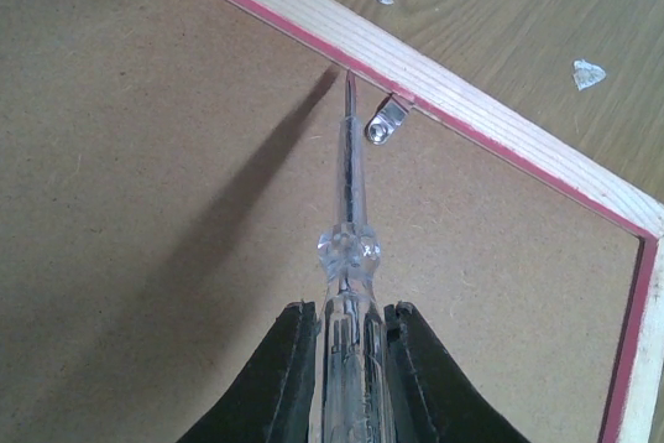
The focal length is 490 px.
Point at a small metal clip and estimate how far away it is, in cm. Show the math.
Position in the image: (391, 114)
Edges: (372, 141), (399, 101)
Size in pixels = sqrt((399 - 372)^2 + (141 - 101)^2) = 48 px
Physical size: about 1.6 cm
Distance from the camera = focal length * physical size / size in pixels = 490 * 1.6 / 48 = 16.3 cm
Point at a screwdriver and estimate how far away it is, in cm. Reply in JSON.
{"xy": [355, 395], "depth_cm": 6.5}
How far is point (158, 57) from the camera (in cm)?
13.6
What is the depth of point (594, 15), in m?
0.213
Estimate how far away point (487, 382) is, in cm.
16.6
